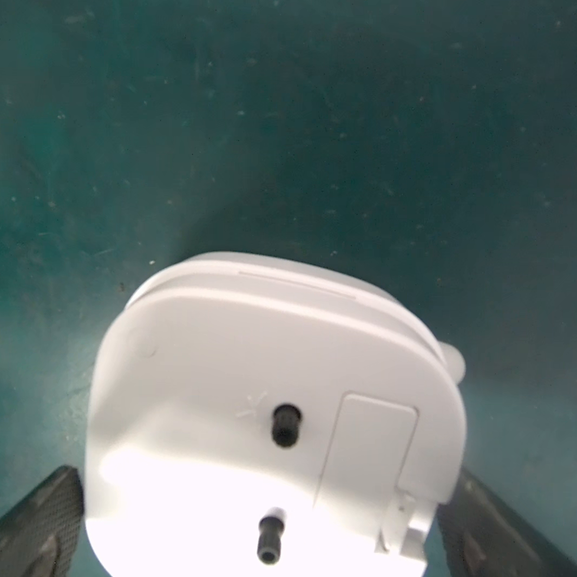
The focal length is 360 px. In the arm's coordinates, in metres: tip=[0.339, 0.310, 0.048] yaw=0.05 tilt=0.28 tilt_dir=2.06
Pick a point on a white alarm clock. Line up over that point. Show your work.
White alarm clock: pixel (228, 357)
Spot straight below the gripper: (252, 489)
Offset right in the picture ≈ -0.005 m
Offset up in the picture ≈ 0.036 m
Picture right, in the arm's axes = (cos(yaw), sin(yaw)) = (cos(0.05), sin(0.05)) = (0.999, 0.050)
Picture up, in the arm's axes = (-sin(yaw), cos(yaw)) = (-0.050, 0.999)
Move = offset right × picture right + offset up × picture up = -0.005 × (0.999, 0.050) + 0.036 × (-0.050, 0.999) = (-0.007, 0.036) m
Goal = tip + move = (0.339, 0.310) + (-0.007, 0.036) = (0.332, 0.346) m
Length of the move = √((-0.007)² + 0.036²) = 0.037 m
Lined up to begin with (within 0.02 m)? 0.037 ≥ 0.02, so no
